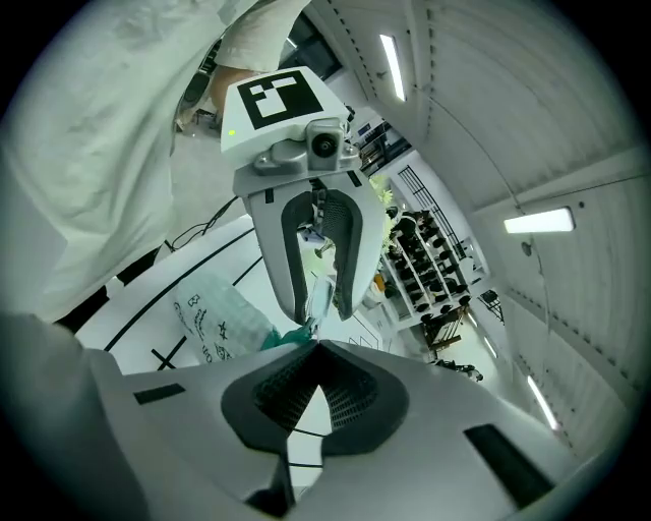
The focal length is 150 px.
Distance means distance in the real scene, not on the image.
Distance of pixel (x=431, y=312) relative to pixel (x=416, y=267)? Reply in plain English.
3.3 feet
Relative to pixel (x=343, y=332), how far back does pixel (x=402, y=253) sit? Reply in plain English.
Around 7.3 feet, I think.
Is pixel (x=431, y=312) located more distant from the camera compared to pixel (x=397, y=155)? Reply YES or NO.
NO
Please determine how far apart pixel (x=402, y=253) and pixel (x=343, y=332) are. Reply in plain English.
About 8.9 feet.
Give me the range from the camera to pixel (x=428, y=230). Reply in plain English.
8.0 feet, roughly.
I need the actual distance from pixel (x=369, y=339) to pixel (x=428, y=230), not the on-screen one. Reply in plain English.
~8.9 feet
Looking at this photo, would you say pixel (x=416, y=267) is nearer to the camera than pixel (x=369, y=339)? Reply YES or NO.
NO
